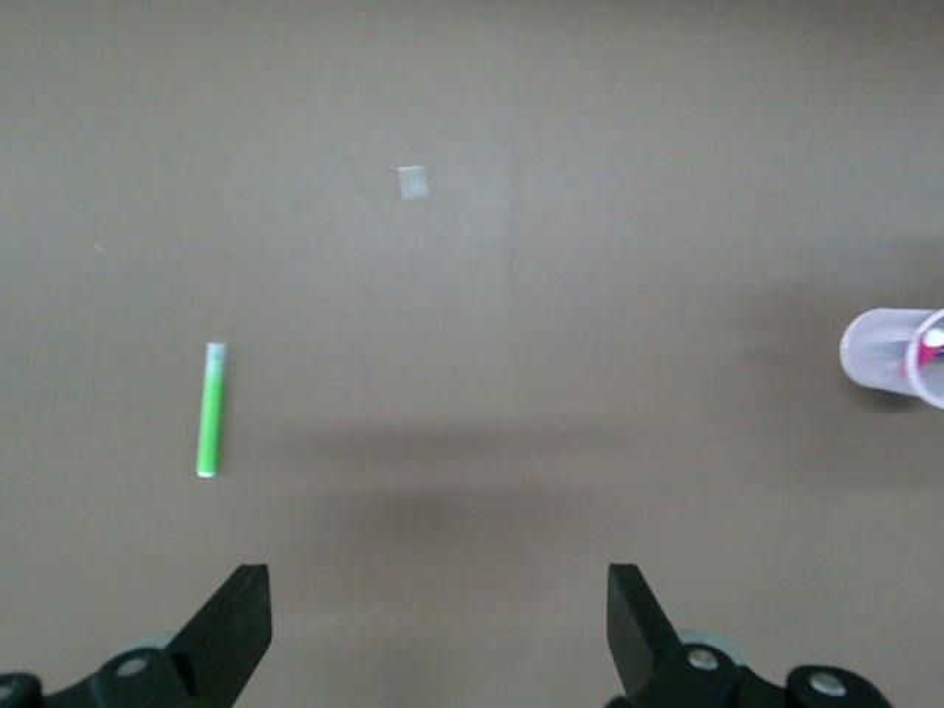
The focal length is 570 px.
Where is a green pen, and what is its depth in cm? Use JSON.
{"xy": [211, 413], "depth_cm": 55.3}
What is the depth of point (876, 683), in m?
0.613
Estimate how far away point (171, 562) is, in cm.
57.2
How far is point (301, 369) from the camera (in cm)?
55.8
